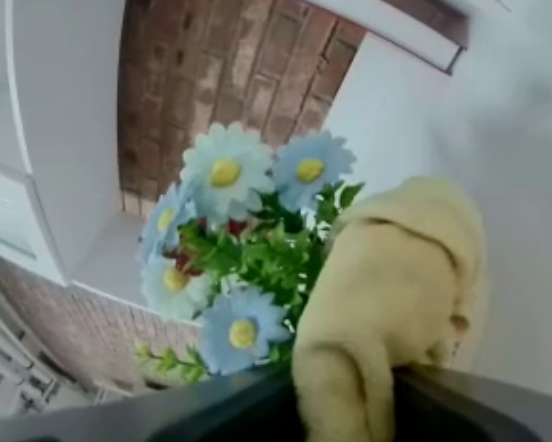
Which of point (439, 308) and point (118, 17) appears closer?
point (439, 308)

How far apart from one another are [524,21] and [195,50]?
56.7cm

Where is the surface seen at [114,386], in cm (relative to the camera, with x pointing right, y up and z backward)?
(-174.4, -167.3, -266.8)

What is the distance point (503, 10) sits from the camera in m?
0.167

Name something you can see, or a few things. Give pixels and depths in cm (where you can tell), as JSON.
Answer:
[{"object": "bunched yellow cloth", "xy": [379, 327], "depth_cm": 8.9}, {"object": "flowers", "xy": [235, 240]}]

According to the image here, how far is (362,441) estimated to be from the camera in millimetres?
82

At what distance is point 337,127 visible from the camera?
0.504 m

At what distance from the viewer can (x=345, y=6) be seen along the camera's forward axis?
0.766 feet

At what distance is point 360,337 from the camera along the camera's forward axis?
0.289 feet

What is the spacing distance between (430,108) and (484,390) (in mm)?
290

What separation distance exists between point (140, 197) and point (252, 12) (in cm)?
59.5

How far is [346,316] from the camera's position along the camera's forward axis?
0.092m

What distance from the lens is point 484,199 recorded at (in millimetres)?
168

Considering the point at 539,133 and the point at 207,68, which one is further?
the point at 207,68

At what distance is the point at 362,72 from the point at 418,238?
432 millimetres

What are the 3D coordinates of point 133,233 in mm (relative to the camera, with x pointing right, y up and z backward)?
(-376, -31, -746)

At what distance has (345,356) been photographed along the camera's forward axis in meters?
0.088

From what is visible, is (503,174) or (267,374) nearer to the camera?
(267,374)
